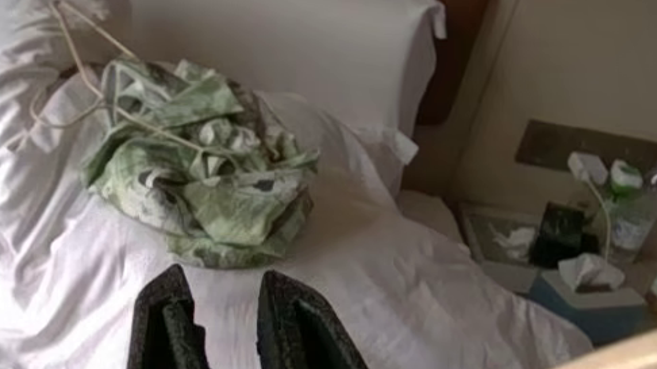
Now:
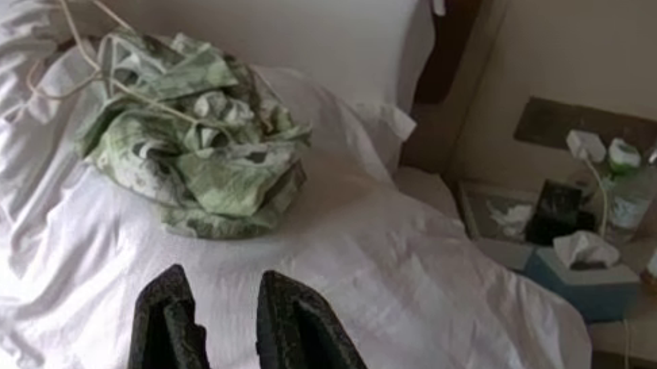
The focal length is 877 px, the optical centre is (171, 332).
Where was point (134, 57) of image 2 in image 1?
[138, 84]
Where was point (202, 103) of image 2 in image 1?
[207, 130]
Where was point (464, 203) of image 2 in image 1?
[466, 226]
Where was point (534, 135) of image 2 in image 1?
[535, 158]
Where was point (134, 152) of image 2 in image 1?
[140, 181]
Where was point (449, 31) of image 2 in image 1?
[450, 55]
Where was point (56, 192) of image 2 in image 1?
[59, 222]
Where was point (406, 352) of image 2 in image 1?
out of view
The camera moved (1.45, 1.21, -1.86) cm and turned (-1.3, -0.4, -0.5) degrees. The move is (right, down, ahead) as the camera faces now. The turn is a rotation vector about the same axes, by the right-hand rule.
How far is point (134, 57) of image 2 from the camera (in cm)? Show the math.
Match in image 1: (138, 84)
Lens distortion: small
Without the rotation = (138, 84) rotated by (1.3, 0.4, 0.5) degrees = (146, 62)
Disparity in x = 146 − 134 = 12 px
Pixels from centre = 146 − 171 = -25 px
Depth = (focal length × move right − pixels from centre × move ahead) / disparity = (877 × 1.45 − (-25) × (-1.86)) / 12 = (1271.65 − 46.5) / 12 = 1225.15 / 12 = 102.1 cm
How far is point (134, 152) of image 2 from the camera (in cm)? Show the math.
Match in image 1: (140, 181)
Lens distortion: small
Without the rotation = (140, 181) rotated by (1.3, 0.4, 0.5) degrees = (147, 160)
Disparity in x = 147 − 134 = 13 px
Pixels from centre = 147 − 171 = -24 px
Depth = (focal length × move right − pixels from centre × move ahead) / disparity = (877 × 1.45 − (-24) × (-1.86)) / 13 = (1271.65 − 44.64) / 13 = 1227.01 / 13 = 94.4 cm
